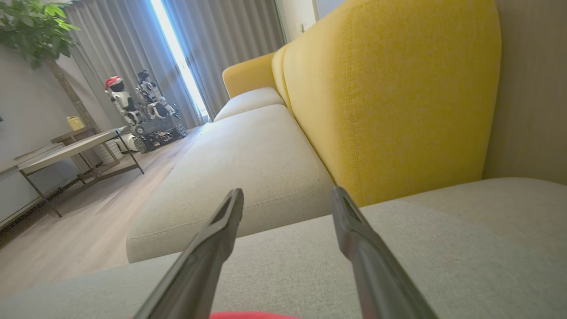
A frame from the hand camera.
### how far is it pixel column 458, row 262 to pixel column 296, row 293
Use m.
About 0.175 m, straight-line.

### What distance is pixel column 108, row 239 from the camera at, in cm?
It's 121.2 cm away.

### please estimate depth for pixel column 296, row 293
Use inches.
The depth is 9.4 in.

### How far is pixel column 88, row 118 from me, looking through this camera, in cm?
I'd estimate 274.1 cm.

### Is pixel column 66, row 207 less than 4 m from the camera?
Yes.

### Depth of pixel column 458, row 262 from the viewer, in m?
About 0.223 m from the camera.

